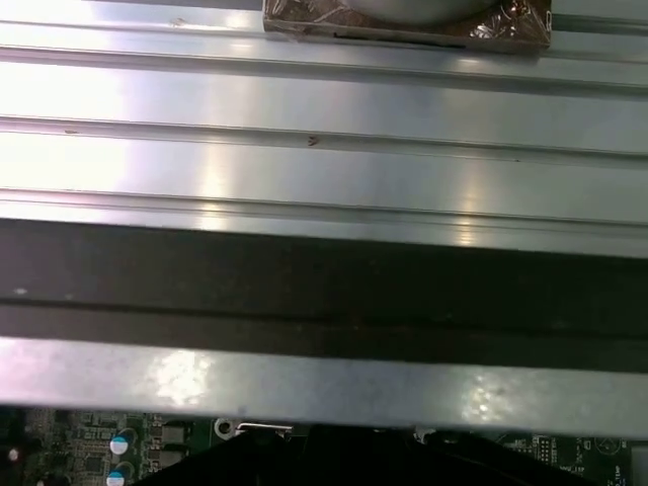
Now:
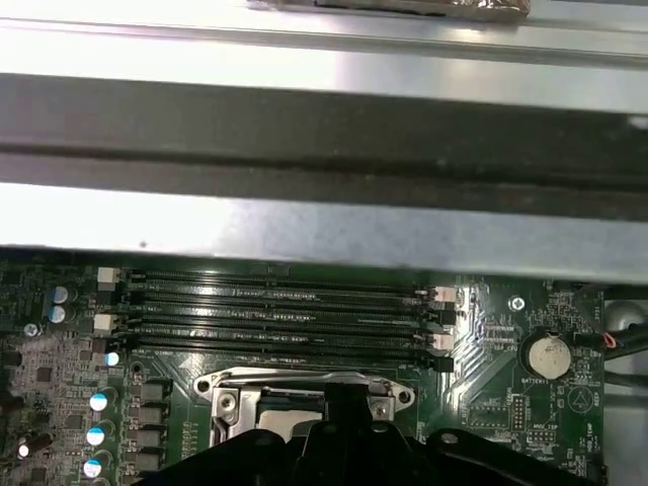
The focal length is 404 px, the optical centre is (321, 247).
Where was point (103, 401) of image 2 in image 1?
[124, 445]
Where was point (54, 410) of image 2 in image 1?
[72, 452]
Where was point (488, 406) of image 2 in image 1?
[514, 447]
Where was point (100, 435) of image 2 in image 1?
[120, 480]
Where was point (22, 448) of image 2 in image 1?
out of view
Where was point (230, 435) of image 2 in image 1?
hidden
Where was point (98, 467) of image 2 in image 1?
out of view
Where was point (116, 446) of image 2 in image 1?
out of view
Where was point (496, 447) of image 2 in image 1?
on the gripper
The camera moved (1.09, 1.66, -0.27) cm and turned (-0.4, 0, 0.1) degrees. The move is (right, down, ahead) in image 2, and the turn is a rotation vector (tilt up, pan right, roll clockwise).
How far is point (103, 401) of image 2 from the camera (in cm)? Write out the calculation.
Same point in image 1: (124, 445)
Lens distortion: small
Without the rotation = (124, 445) rotated by (0.4, 0, -0.1) degrees = (125, 442)
Shift in y = 442 − 401 = 41 px
Pixels from centre = 442 − 247 = 195 px
Depth = (focal length × move down − pixels from centre × move ahead) ÷ shift = (404 × 1.66 − 195 × (-0.27)) ÷ 41 = (670.64 − (-52.65)) ÷ 41 = 723.29 ÷ 41 = 17.6 cm
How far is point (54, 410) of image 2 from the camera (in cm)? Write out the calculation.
Same point in image 1: (72, 452)
Lens distortion: small
Without the rotation = (72, 452) rotated by (0.4, 0, -0.1) degrees = (73, 449)
Shift in y = 449 − 410 = 39 px
Pixels from centre = 449 − 247 = 202 px
Depth = (focal length × move down − pixels from centre × move ahead) ÷ shift = (404 × 1.66 − 202 × (-0.27)) ÷ 39 = (670.64 − (-54.54)) ÷ 39 = 725.18 ÷ 39 = 18.6 cm
